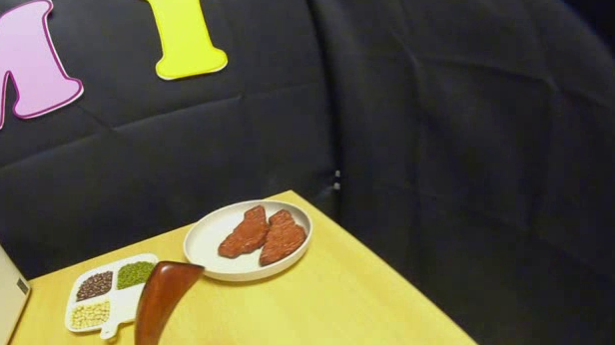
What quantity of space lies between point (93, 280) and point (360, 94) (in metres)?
0.75

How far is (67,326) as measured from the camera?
0.978ft

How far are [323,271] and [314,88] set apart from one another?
56.2 cm

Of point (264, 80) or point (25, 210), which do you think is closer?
point (25, 210)

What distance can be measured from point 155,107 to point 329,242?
45.1 cm

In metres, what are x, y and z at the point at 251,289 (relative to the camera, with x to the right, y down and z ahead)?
(-0.066, 0.165, 0.373)

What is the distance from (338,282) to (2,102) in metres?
0.69

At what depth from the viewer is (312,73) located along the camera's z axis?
794 mm

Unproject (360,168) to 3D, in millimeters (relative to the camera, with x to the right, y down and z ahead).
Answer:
(145, -18, 864)

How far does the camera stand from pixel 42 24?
0.42 metres

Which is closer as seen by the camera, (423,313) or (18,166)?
(423,313)

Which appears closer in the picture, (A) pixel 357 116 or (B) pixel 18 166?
(B) pixel 18 166

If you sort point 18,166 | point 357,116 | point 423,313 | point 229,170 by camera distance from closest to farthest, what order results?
point 423,313 → point 18,166 → point 229,170 → point 357,116

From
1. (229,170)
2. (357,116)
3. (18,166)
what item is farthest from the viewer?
(357,116)

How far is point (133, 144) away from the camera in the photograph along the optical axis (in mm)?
584

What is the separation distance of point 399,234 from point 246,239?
1.692ft

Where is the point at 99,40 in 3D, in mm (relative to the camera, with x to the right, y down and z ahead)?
(-370, -332, 501)

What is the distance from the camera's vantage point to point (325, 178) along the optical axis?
2.907ft

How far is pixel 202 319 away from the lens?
32.4cm

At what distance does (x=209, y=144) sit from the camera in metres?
0.68

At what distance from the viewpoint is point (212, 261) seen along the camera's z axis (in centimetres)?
42.3

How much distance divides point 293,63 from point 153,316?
28.63 inches

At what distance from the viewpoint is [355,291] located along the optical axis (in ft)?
1.17
